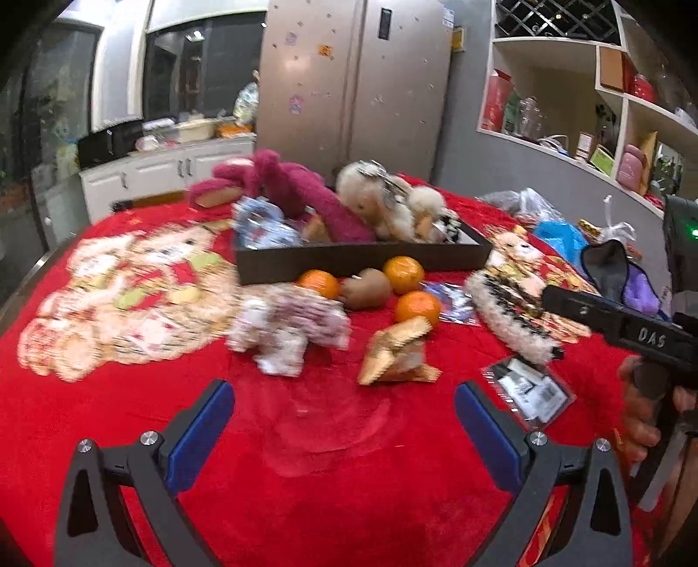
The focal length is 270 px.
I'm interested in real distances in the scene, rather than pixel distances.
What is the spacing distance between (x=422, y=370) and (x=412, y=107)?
1.324 m

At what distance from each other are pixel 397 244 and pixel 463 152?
1.154 meters

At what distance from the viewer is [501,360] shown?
0.203m

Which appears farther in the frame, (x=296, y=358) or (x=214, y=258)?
(x=214, y=258)

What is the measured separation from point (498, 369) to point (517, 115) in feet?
3.763

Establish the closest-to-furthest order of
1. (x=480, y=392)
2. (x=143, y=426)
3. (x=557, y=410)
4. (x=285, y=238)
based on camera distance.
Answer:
(x=480, y=392) → (x=143, y=426) → (x=557, y=410) → (x=285, y=238)

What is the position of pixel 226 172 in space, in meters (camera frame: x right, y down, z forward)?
(-0.162, -0.177, 0.315)

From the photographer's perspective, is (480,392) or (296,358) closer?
(480,392)

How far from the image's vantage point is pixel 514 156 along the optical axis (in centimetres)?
77.7

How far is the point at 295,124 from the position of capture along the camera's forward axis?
1.001 metres

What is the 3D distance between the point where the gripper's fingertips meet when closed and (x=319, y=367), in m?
0.062

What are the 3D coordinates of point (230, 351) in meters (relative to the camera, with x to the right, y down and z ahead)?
(-0.086, 0.039, 0.189)

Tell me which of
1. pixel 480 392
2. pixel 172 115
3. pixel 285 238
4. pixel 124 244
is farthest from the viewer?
pixel 172 115

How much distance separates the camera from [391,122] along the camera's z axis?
1.059m

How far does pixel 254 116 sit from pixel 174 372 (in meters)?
1.732

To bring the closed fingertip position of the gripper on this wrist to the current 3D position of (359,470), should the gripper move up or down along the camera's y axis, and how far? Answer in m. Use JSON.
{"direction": "down", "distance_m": 0.062}

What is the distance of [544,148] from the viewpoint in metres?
0.630

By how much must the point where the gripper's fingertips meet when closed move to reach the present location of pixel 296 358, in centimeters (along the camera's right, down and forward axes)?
(-3.0, 0.2, 3.6)

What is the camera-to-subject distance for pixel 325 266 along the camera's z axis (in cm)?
26.3

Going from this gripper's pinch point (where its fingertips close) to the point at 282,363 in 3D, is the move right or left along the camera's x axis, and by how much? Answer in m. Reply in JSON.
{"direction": "left", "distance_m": 0.040}

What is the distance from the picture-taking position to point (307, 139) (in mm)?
1056

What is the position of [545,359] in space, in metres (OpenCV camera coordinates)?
(0.174, 0.050, 0.179)

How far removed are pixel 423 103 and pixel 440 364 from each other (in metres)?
1.340

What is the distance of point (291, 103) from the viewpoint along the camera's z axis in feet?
3.044

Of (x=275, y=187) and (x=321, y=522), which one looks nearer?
(x=321, y=522)

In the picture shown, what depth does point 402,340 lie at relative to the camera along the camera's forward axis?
16.9 cm

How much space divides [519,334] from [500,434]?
0.177 meters
